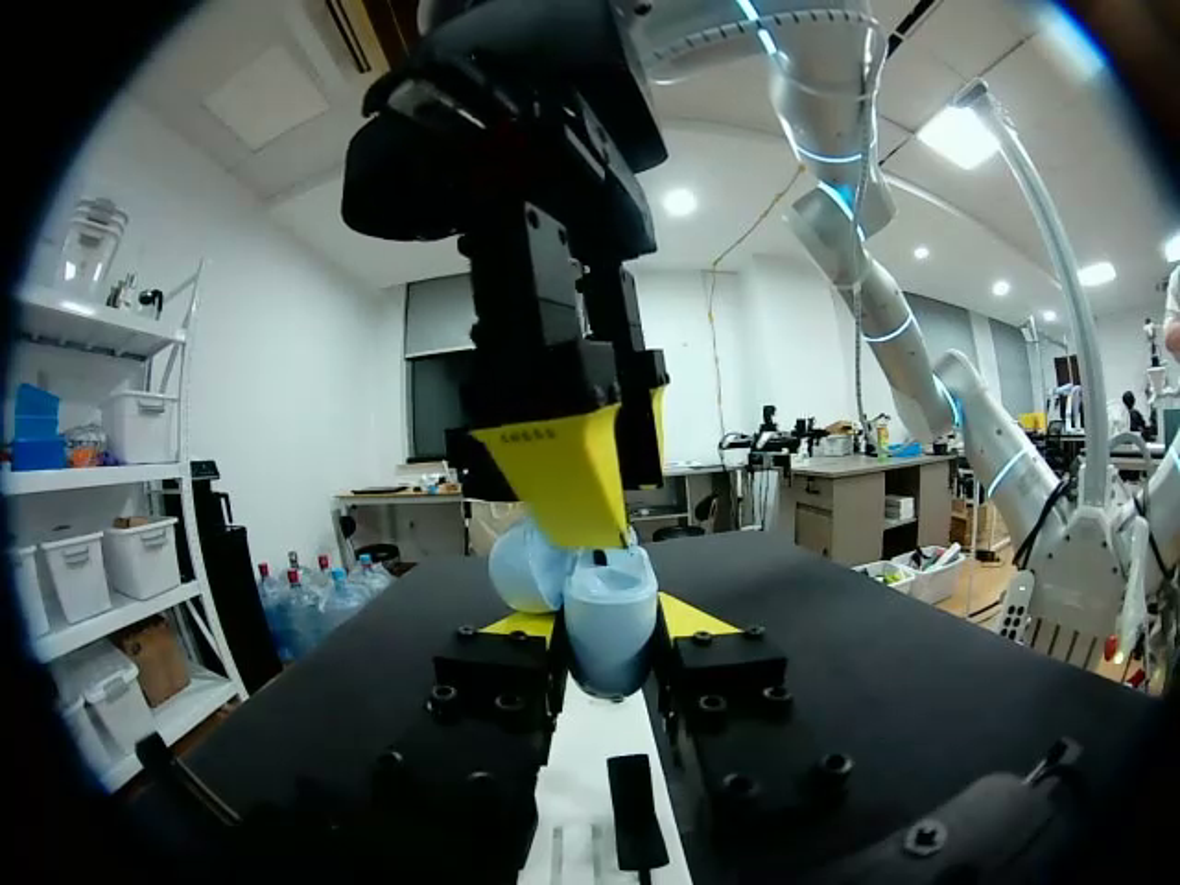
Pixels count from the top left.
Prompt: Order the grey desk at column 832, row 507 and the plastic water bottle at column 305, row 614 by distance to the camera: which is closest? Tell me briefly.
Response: The plastic water bottle, it seems.

